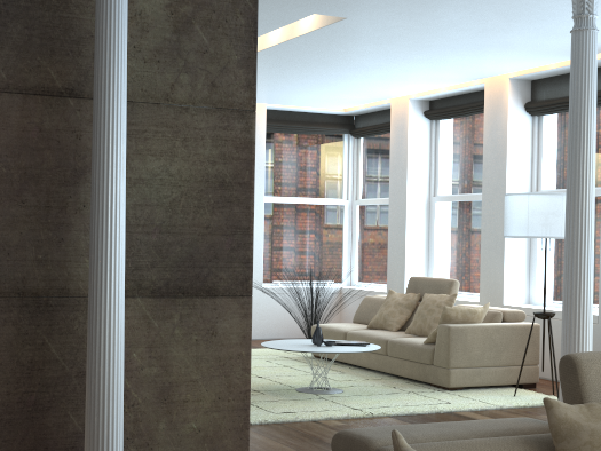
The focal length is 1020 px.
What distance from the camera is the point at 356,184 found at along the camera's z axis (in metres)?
14.0

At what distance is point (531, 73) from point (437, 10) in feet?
9.99

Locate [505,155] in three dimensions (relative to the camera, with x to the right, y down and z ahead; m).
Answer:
(2.10, -0.72, 10.58)

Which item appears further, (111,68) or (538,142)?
(538,142)

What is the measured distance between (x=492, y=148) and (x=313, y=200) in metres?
3.50

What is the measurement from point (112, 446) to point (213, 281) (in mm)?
1059

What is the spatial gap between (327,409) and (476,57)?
12.0ft

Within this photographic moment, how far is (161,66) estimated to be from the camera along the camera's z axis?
17.3ft

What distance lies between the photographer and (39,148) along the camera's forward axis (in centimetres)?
498

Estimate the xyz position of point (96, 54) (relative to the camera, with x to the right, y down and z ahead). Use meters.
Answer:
(-0.98, -0.82, 4.87)

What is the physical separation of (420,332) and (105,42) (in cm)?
580

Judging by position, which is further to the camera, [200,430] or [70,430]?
[200,430]

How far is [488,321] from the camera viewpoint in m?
9.34

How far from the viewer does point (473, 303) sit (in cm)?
1098

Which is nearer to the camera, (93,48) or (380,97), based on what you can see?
(93,48)

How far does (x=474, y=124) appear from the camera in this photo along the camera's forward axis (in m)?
11.7

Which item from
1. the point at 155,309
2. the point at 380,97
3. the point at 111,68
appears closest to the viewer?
the point at 111,68

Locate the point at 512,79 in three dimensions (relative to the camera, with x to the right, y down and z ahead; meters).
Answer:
(2.16, -1.49, 10.58)

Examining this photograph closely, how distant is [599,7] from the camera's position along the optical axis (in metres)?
7.36

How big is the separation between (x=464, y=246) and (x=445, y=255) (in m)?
0.37

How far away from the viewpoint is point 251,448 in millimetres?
6313

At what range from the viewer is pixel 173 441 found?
5.30 metres

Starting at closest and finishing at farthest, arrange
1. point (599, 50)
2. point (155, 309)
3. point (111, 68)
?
point (111, 68), point (155, 309), point (599, 50)
